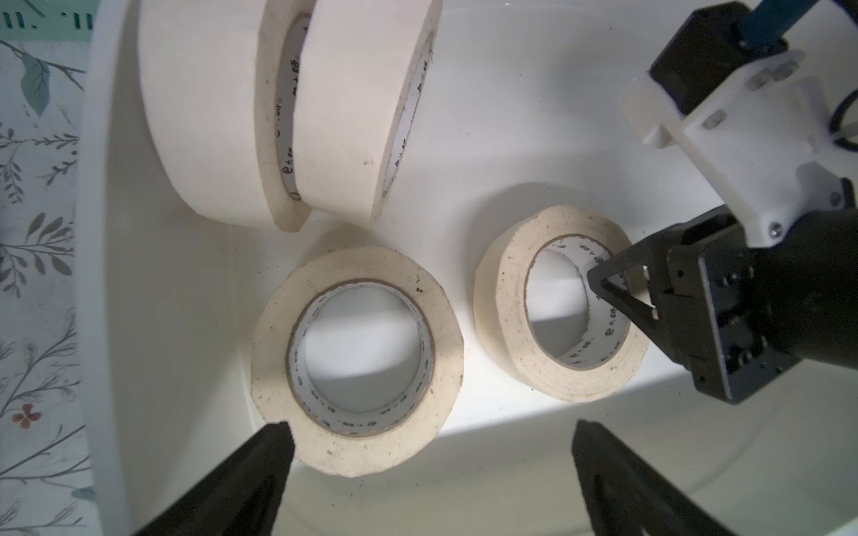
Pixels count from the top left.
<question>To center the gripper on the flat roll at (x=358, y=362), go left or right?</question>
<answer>Left, judging by the image.</answer>
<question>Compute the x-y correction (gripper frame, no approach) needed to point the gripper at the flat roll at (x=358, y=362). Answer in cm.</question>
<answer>The sideways and vertical offset from the gripper's axis to the flat roll at (x=358, y=362) is 4.7 centimetres to the left and 5.7 centimetres down.</answer>
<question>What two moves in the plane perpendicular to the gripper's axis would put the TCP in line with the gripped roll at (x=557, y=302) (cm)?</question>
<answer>Move the gripper 9.9 centimetres to the right and 4.0 centimetres down.</answer>
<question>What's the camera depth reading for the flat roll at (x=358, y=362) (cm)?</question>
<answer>Depth: 20.2 centimetres.</answer>
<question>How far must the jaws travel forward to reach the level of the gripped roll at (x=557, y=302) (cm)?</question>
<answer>Close to 13.3 centimetres.</answer>
